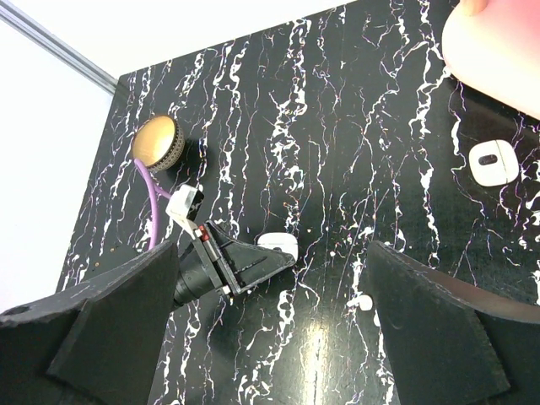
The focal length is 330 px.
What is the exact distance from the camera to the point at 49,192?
72.2 cm

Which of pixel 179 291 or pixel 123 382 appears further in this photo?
pixel 179 291

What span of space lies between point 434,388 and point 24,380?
9.4cm

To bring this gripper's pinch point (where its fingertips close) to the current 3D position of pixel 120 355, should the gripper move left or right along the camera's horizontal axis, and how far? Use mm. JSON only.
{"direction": "left", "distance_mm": 43}

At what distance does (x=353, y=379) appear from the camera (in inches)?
15.27

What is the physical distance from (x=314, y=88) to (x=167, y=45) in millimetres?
387

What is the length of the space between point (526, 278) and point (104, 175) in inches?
30.50

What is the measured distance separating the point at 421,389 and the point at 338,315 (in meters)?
0.337

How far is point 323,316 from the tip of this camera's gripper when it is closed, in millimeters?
310

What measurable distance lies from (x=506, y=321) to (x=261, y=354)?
0.431 m

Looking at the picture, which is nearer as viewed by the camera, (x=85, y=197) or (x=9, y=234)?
(x=9, y=234)

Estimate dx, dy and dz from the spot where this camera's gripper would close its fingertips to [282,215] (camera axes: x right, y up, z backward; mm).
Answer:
(15, 5, -352)

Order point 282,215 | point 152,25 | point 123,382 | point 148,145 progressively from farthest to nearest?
point 152,25 → point 148,145 → point 282,215 → point 123,382

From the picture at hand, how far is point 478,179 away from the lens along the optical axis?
0.380m

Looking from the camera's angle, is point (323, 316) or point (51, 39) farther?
point (51, 39)

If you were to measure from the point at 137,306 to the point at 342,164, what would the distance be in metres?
0.414

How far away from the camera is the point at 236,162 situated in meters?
0.576

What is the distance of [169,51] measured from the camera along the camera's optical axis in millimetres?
749

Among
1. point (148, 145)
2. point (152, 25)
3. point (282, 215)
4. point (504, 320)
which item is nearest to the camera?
point (504, 320)

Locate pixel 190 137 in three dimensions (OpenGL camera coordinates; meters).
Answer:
(-0.164, 0.136, -0.651)

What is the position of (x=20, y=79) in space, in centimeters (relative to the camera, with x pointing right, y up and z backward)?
(-52.9, 26.4, -68.4)

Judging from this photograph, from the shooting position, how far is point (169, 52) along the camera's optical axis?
0.752 metres

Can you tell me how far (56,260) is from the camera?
724 millimetres

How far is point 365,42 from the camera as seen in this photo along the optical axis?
20.91 inches

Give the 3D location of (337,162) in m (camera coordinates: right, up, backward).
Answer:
(0.094, 0.064, -0.487)

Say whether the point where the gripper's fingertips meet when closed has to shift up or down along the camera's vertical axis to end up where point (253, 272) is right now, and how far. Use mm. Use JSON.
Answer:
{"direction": "down", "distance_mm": 64}

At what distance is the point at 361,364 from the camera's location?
15.29 inches
